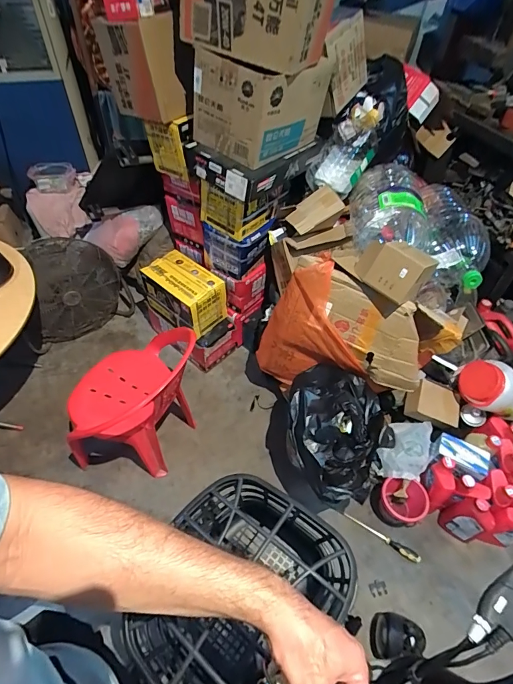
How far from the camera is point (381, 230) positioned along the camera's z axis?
147.1 cm

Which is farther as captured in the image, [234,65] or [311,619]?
[234,65]

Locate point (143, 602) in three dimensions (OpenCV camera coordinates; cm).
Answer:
(-9.5, 22.0, 32.1)

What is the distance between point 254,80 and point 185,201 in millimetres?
646

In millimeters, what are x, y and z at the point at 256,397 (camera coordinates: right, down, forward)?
(1, 249, 1708)

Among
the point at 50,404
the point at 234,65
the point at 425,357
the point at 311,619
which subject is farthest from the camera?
the point at 50,404

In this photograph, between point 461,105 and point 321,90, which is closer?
point 321,90

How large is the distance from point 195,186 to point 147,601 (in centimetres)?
138.9

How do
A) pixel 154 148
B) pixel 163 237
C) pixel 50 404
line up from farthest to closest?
1. pixel 163 237
2. pixel 50 404
3. pixel 154 148

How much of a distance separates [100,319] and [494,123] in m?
2.028

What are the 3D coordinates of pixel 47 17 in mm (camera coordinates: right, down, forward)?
(-827, -1284, 1507)

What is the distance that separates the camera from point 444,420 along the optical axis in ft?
4.615

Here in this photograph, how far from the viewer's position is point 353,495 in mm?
1173

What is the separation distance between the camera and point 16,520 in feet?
0.955

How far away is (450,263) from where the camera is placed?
1.532m

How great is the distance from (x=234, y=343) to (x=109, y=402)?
65.2cm

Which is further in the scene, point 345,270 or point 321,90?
point 321,90

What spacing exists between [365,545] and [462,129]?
6.463 feet

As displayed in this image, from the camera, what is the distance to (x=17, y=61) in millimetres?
1545

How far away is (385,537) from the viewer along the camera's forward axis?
4.354ft

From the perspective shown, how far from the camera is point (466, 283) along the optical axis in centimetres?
132.0

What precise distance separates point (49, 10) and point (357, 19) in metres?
1.195

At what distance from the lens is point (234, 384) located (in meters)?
1.750
